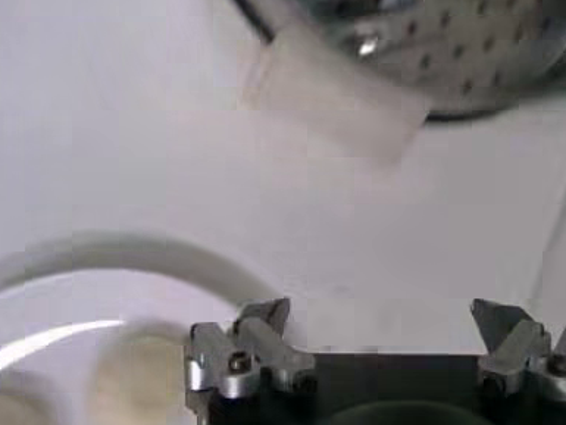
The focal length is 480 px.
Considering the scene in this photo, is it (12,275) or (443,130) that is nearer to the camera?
(12,275)

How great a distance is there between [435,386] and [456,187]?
341 millimetres

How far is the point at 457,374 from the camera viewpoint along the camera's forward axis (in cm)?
15.2

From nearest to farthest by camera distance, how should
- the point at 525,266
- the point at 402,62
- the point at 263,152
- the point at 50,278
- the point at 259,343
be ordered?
the point at 259,343 < the point at 402,62 < the point at 50,278 < the point at 263,152 < the point at 525,266

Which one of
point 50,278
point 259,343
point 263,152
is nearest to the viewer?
point 259,343

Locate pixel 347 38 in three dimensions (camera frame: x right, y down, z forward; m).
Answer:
(0.039, -0.105, 0.284)

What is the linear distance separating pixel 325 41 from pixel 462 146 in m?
0.288

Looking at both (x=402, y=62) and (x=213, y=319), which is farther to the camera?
(x=213, y=319)

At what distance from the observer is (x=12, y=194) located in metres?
0.398

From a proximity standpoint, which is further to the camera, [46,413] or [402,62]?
[46,413]

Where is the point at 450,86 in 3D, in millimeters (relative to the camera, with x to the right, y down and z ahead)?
(108, -82, 297)

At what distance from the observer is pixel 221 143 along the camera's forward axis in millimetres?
419

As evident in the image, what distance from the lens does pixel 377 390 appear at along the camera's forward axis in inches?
5.83

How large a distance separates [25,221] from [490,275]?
0.412 meters

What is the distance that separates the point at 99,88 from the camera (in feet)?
1.321

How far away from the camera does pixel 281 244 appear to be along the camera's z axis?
43.2 cm

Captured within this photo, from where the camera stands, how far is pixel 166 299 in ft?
1.321

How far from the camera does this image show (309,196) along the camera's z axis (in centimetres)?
43.3

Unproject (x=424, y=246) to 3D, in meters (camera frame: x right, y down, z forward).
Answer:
(0.137, 0.033, 0.452)

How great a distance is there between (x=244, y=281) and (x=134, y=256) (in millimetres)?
91

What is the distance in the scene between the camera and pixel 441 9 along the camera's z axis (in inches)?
11.49

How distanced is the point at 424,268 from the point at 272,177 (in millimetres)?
170
